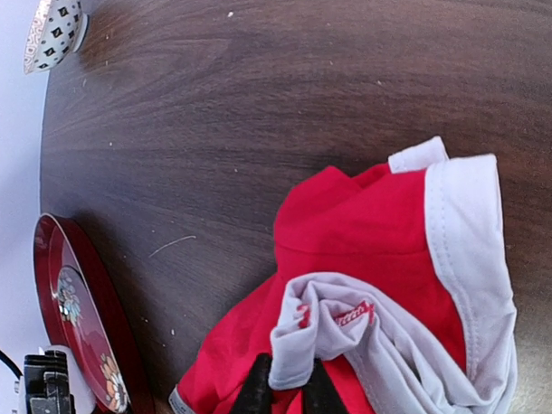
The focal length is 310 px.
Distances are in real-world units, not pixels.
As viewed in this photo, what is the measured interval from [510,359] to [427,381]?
33 millimetres

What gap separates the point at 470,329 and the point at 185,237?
0.490 feet

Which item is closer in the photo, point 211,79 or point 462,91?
point 462,91

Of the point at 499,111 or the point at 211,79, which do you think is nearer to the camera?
the point at 499,111

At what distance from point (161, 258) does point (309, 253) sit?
0.121 m

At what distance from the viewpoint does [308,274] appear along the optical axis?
9.8cm

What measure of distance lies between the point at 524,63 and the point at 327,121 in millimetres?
80

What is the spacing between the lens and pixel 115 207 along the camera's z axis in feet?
0.729

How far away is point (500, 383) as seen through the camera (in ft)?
0.243

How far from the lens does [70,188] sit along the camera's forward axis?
289 millimetres

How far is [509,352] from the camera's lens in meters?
0.075

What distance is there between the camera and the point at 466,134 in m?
0.089

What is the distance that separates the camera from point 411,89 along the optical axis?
9.8 cm

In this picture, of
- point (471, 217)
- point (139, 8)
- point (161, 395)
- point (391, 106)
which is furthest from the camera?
point (161, 395)

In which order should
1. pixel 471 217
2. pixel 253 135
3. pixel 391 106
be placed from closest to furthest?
pixel 471 217 < pixel 391 106 < pixel 253 135

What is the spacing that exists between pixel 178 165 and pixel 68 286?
0.736 ft

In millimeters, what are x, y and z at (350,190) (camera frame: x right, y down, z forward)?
(25, -6, 102)

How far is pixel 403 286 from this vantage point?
0.297 ft

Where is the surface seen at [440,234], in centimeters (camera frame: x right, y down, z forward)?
(4.7, 0.8, 8.0)

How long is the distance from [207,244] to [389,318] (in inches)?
4.12

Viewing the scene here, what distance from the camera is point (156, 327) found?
0.203 m

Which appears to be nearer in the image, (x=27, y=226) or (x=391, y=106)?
(x=391, y=106)

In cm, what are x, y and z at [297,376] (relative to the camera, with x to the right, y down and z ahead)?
(0.6, 4.8, 7.8)
